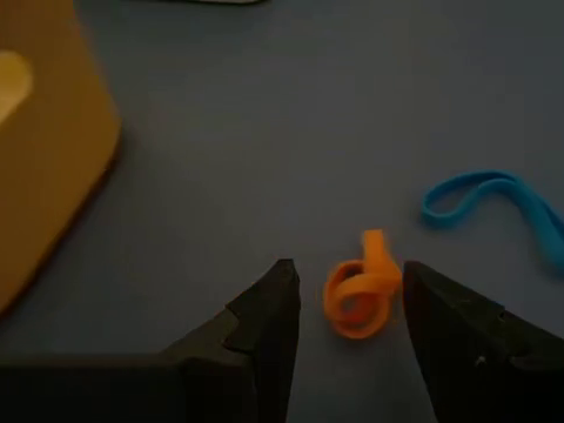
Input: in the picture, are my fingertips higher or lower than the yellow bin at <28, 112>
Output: The fingertips are lower in the picture.
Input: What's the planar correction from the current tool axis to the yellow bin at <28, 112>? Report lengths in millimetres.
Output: It's 98 mm left and 46 mm up in the gripper's frame.
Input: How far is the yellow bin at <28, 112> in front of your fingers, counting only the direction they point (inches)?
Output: 0.8 in from the fingertips.
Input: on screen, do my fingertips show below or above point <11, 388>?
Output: The fingertips appear above point <11, 388> in the picture.
